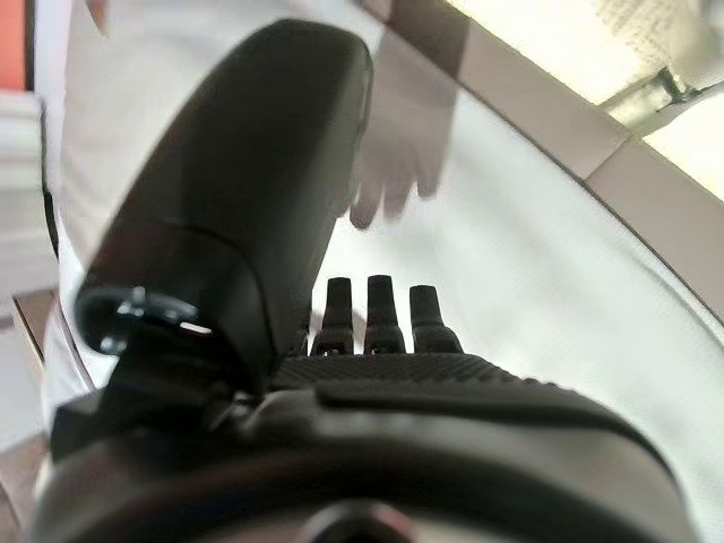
viewer distance to the spot at pixel column 595, row 163: 32.6 centimetres
the spot at pixel column 87, row 33 → the spot at pixel column 365, row 206 length: 45.2 centimetres
the spot at pixel column 365, row 206 depth from viewpoint: 30.7 centimetres
depth order the spot at pixel column 87, row 33 vs the spot at pixel column 152, row 395 - farther: the spot at pixel column 87, row 33
depth reading for the spot at pixel column 656, row 189: 31.1 centimetres
the spot at pixel column 372, row 210 depth value: 30.6 centimetres
